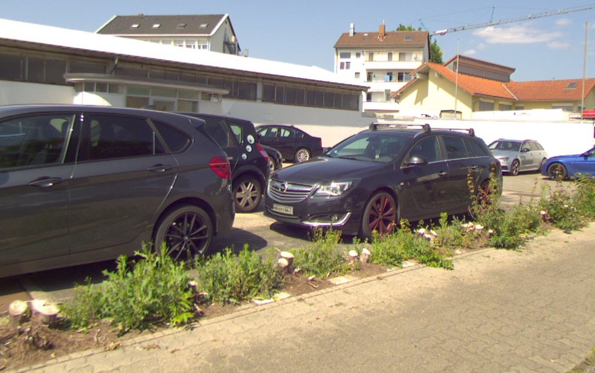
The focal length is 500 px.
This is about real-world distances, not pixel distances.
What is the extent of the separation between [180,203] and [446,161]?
4238mm

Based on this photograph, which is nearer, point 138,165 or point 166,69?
point 138,165

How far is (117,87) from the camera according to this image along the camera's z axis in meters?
14.3

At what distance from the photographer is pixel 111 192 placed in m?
4.51

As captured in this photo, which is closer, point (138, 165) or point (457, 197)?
point (138, 165)

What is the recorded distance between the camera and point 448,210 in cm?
765

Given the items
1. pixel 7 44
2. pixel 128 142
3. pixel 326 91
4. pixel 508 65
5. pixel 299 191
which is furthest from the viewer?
pixel 508 65

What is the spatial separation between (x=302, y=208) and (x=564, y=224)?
13.2ft

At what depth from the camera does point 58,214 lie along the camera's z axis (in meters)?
4.21

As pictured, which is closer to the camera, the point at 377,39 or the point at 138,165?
the point at 138,165

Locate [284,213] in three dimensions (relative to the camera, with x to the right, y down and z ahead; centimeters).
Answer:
(-17, 33, 656)

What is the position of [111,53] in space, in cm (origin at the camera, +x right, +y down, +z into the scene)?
(-636, -436, 1680)

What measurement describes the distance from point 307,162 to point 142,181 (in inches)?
116

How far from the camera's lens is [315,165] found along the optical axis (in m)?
6.85

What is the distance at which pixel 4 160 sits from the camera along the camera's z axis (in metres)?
4.86

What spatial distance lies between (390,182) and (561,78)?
2040 inches

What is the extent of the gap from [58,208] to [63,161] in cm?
39

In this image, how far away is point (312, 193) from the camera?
6.34m

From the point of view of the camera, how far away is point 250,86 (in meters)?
21.8

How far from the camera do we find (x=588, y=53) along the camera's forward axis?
21.6m

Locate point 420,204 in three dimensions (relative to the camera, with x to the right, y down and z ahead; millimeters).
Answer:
(1751, 247, 7167)

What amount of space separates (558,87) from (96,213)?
5323 cm

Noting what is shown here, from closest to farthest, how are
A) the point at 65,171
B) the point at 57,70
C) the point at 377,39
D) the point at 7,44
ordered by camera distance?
the point at 65,171
the point at 7,44
the point at 57,70
the point at 377,39
